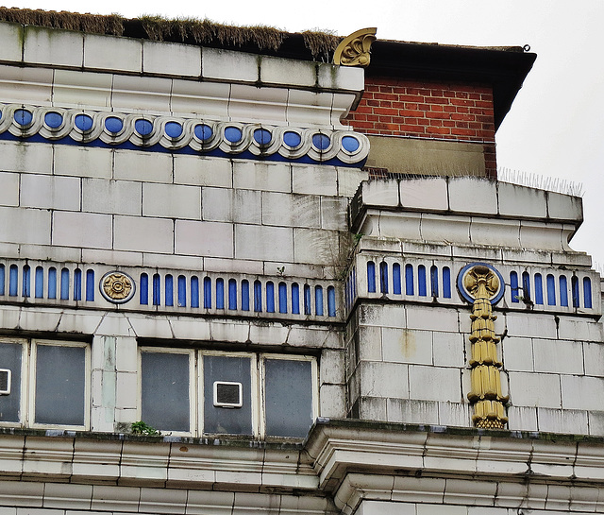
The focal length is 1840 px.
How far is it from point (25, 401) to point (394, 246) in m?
4.07

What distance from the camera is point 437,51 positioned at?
2184 cm

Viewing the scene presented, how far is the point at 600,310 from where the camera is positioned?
19156 mm

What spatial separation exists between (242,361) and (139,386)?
111 cm

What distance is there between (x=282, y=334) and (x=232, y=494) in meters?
1.95

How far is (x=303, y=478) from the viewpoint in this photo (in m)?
18.0

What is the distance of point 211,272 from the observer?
1914 centimetres

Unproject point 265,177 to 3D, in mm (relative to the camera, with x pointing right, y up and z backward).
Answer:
(-393, 868, -19906)

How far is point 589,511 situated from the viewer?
1769 centimetres

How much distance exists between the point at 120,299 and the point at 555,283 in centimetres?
451

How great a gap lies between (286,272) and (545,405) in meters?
3.05

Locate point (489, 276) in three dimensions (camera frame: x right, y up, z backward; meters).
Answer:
(1.94, -0.20, -19.03)

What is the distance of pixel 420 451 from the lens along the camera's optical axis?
683 inches

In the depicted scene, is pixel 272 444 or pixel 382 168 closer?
pixel 272 444

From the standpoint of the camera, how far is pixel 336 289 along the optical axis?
19.3m

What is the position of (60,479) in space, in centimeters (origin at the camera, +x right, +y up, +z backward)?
(-229, -211, -1748)

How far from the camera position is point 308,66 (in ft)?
67.2

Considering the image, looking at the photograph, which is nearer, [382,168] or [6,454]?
[6,454]

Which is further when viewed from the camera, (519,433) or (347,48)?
(347,48)

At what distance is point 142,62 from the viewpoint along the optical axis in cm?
2008

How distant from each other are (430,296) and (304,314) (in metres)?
1.35
